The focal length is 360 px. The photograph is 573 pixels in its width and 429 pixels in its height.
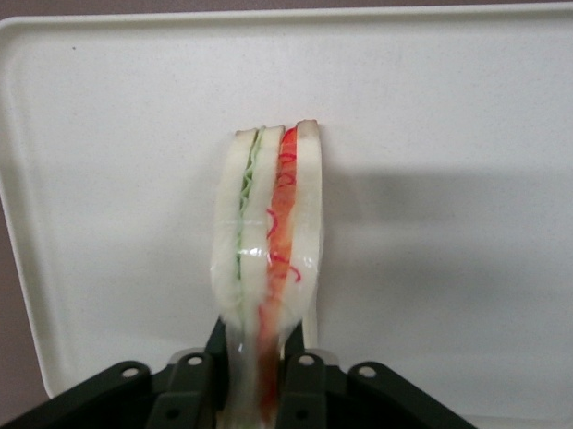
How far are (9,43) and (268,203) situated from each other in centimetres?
17.8

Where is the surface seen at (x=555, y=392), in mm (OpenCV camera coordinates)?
(175, 116, 230)

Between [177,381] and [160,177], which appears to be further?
[160,177]

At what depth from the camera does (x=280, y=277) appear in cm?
14.0

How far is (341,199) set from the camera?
0.210 metres

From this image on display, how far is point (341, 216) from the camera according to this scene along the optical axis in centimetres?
21.3

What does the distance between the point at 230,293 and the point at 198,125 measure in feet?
0.363

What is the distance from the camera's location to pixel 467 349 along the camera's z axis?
0.228 m

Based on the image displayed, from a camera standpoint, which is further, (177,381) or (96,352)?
(96,352)

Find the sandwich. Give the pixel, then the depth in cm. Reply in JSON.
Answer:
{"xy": [268, 259], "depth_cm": 14.4}

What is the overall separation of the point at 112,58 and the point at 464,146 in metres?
0.202

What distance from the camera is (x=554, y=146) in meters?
0.192

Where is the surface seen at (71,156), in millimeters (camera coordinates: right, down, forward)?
(-131, -35, 218)

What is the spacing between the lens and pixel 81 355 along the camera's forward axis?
256 millimetres

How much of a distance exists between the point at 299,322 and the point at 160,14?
172mm

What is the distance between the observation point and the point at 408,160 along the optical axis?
201 millimetres

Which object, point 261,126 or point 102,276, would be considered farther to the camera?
point 102,276

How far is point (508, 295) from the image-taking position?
216 millimetres
